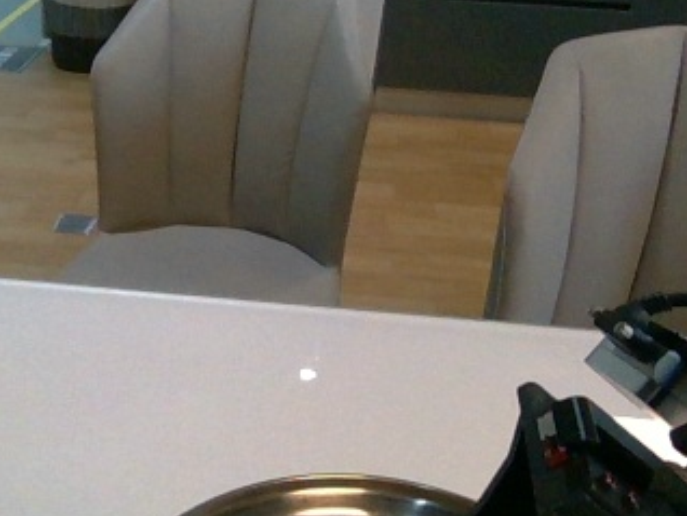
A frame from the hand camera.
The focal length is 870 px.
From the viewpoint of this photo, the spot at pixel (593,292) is 1.28 m away.
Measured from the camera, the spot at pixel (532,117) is 1.20 m away.
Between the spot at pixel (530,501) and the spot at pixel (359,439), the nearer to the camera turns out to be the spot at pixel (530,501).
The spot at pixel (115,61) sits 1.45 m from the camera.
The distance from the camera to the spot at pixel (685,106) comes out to 1.24 m.
